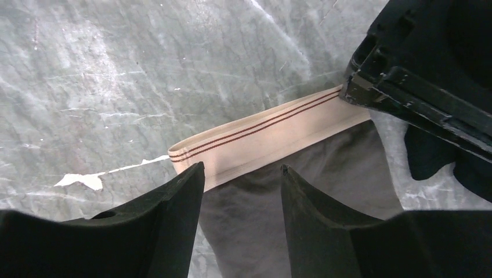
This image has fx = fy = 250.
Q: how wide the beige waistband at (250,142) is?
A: 39mm
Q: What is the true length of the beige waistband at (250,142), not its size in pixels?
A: 140mm
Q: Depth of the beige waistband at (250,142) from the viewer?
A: 193mm
